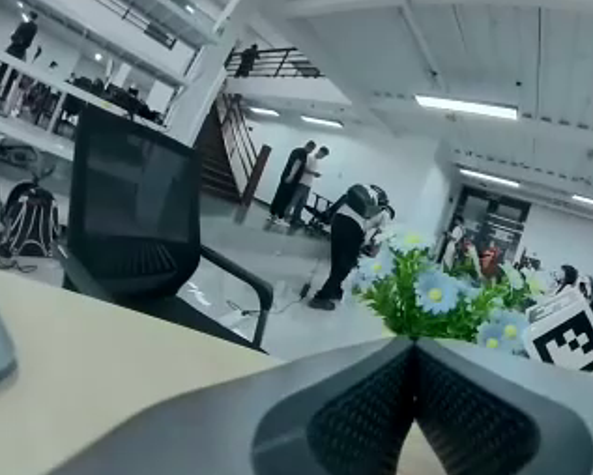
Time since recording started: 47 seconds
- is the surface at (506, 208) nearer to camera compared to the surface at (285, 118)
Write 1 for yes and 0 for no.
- 1
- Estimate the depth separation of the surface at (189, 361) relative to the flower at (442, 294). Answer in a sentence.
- It's 0.11m deeper.
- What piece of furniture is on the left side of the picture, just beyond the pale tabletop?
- A black chair
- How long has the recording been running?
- It has been running for 47 seconds.
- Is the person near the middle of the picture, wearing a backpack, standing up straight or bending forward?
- The person is bending forward.
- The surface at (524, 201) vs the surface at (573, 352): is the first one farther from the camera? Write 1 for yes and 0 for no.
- 1
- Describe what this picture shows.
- A tilted view from behind a dark gripper shows a pale tabletop, blue flowers with green leaves and a black chair, with several people in a large bright indoor space beyond.
